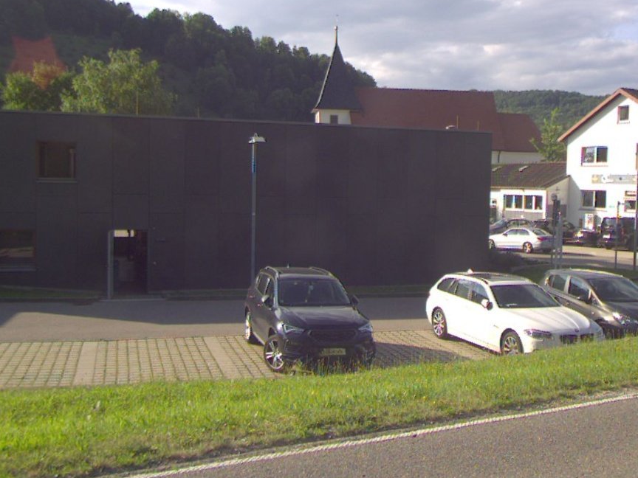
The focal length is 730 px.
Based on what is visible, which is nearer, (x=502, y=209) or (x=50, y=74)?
(x=502, y=209)

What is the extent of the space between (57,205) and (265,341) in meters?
13.2

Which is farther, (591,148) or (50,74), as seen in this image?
(50,74)

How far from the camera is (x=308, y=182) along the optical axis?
2596cm

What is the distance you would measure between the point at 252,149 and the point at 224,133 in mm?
2534

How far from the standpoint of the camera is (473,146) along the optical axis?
27581mm

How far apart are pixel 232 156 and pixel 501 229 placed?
22.8 m

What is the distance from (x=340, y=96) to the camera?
255 ft

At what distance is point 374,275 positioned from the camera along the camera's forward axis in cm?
2701

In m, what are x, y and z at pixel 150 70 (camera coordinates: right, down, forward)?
(-14.75, -14.19, 63.64)

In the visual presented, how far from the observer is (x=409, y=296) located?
73.0ft

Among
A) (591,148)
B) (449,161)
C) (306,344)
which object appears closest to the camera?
(306,344)

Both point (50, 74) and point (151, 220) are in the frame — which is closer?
point (151, 220)

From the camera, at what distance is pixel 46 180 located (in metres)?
23.6

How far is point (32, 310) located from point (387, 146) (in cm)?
1374

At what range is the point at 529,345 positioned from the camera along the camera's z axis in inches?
437

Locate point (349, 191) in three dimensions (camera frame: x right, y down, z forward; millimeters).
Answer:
(1132, -1676, 26388)

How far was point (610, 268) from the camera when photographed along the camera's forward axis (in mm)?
27738

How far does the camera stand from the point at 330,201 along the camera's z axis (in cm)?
2626

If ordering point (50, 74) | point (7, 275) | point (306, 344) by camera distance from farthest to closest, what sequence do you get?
point (50, 74), point (7, 275), point (306, 344)

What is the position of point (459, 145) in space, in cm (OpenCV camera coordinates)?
(536, -341, 2745)

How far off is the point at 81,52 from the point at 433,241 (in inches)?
1786

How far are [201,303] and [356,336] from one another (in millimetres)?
8313
